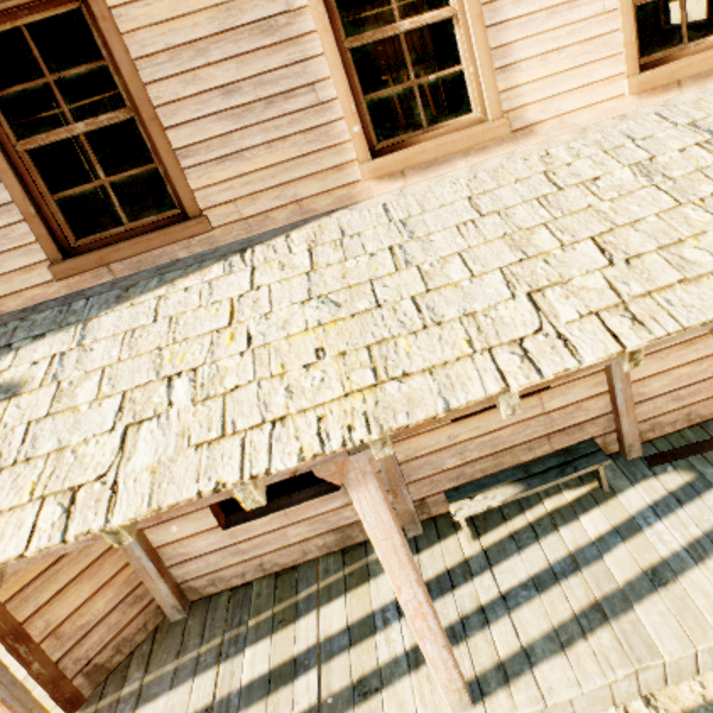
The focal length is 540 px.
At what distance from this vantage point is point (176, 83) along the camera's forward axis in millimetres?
3904

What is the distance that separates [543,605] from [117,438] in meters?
3.74

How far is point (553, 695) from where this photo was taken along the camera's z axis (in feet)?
13.8

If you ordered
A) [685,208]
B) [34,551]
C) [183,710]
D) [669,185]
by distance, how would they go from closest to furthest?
[34,551], [685,208], [669,185], [183,710]

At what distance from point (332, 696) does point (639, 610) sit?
263 centimetres

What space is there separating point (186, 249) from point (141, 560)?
317 cm

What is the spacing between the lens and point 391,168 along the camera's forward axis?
4227 mm

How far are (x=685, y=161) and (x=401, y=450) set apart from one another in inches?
143

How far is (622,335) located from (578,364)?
11.5 inches

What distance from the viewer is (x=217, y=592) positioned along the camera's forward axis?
6242 millimetres

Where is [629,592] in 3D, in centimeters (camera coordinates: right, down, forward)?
(232, 197, 459)

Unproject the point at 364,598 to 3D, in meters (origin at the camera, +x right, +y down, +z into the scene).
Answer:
(0.10, 2.31, 5.50)

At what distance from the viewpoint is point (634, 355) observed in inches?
107

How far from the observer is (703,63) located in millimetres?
3990

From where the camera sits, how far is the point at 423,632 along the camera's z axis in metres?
3.87

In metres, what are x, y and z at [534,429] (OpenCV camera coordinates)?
(1.89, 0.75, 5.63)

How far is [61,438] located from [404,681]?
3316 millimetres

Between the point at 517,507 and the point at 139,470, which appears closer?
the point at 139,470

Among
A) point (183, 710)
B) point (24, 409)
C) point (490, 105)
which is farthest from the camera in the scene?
point (183, 710)

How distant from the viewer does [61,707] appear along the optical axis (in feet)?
18.1

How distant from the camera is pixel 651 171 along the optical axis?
352cm

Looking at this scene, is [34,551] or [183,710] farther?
[183,710]

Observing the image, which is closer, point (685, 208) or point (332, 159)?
point (685, 208)
